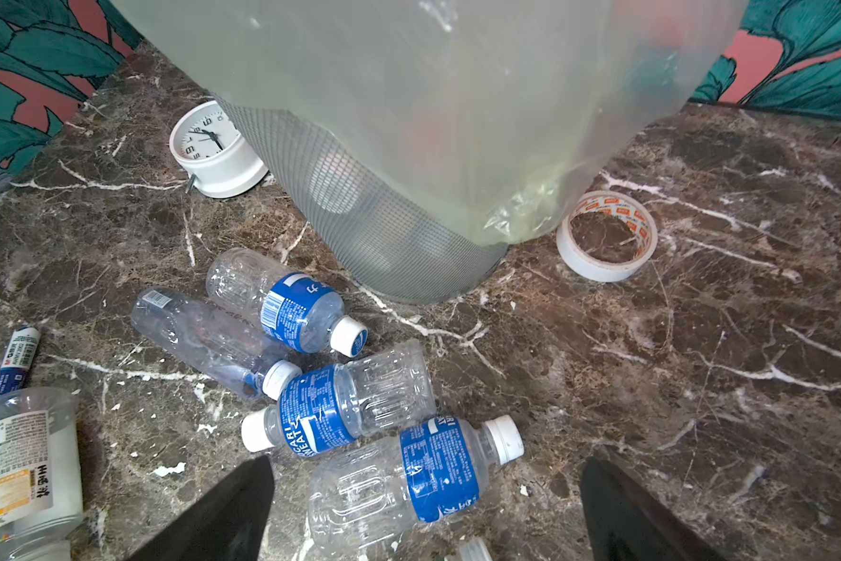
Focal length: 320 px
Would pushing the blue-labelled bottle at (x=340, y=402) toward the tape roll send it rightward in this image?
yes
Which way should I push the blue-labelled bottle at (x=340, y=402) to get it closer to the tape roll: right or left, from the camera's view?
right
